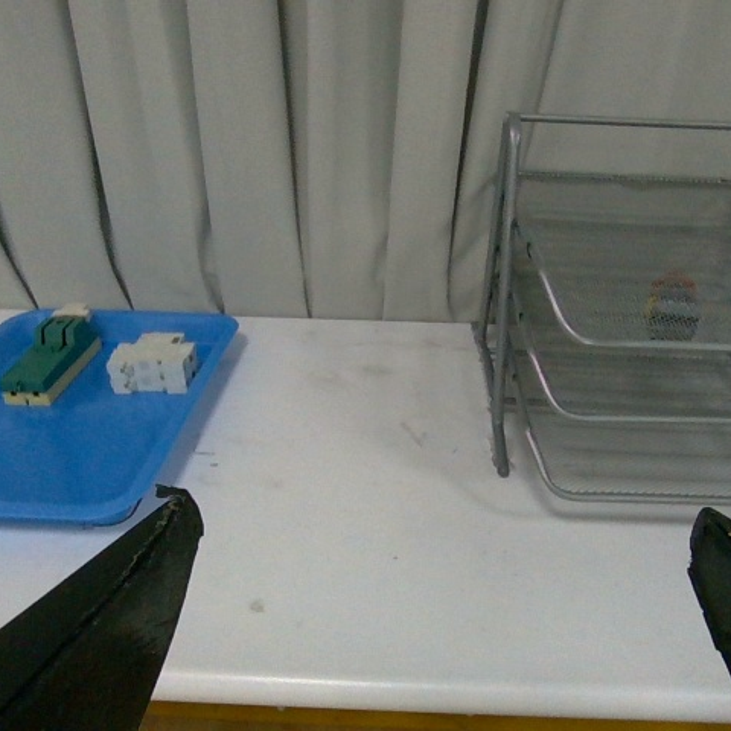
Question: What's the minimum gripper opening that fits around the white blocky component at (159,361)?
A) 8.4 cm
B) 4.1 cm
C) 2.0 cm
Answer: A) 8.4 cm

